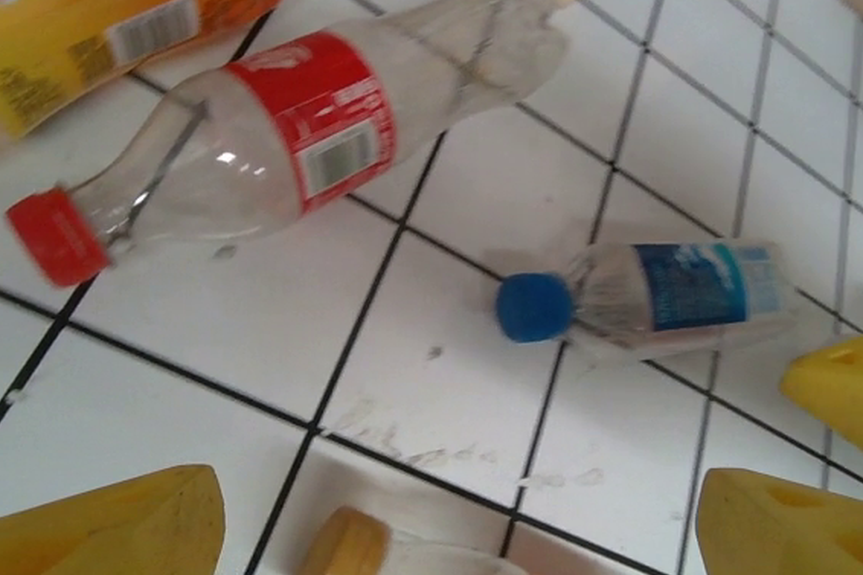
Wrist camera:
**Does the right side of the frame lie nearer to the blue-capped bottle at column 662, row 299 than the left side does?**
yes

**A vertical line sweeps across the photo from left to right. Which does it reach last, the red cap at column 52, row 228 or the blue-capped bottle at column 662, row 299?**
the blue-capped bottle

